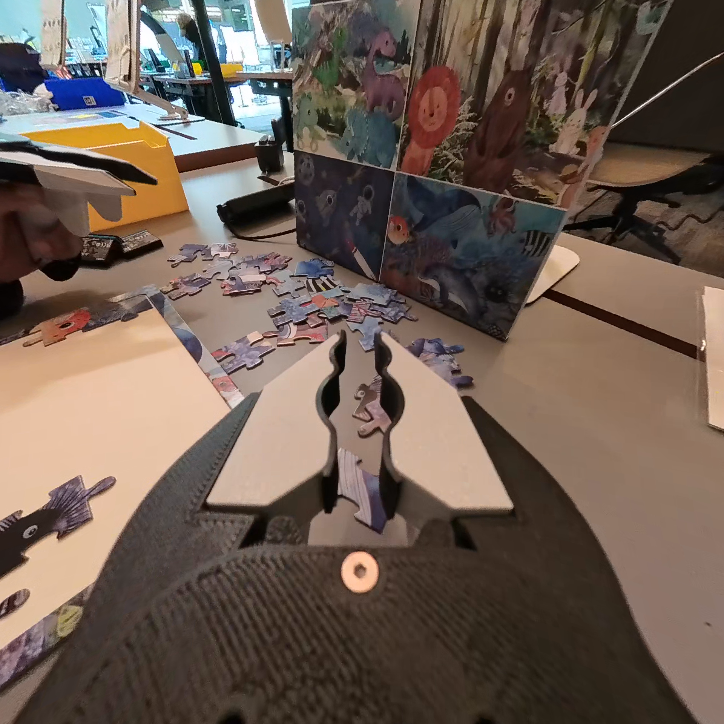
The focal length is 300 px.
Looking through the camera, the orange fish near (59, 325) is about 12.0 inches away.
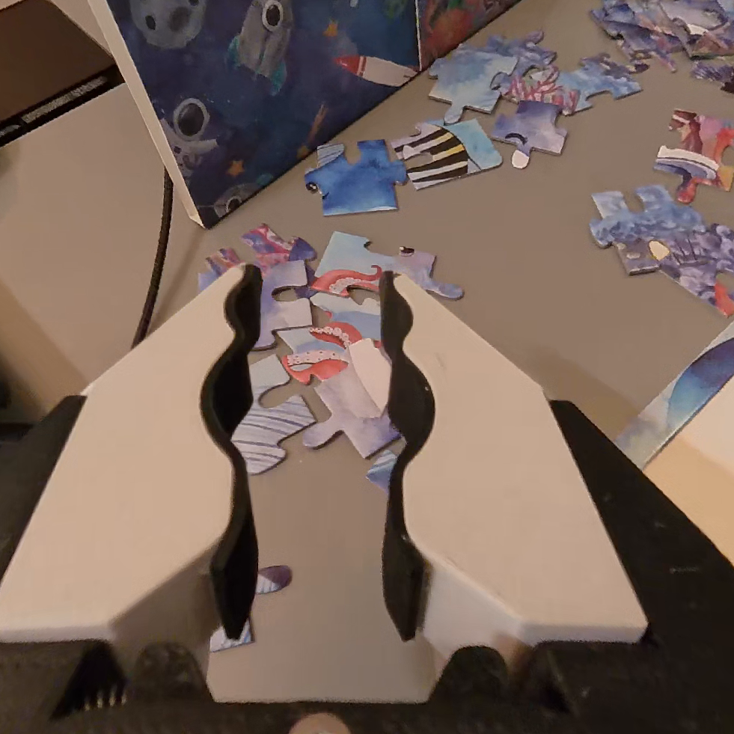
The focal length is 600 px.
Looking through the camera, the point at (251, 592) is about 6.3 inches away.
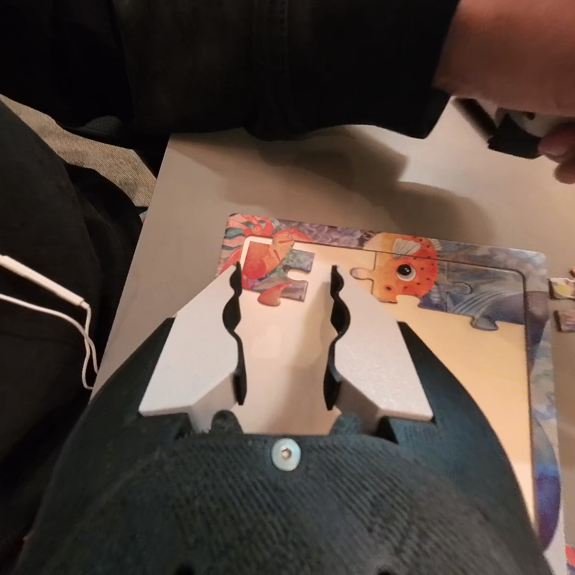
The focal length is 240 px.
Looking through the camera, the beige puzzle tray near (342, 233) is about 6.7 inches away.
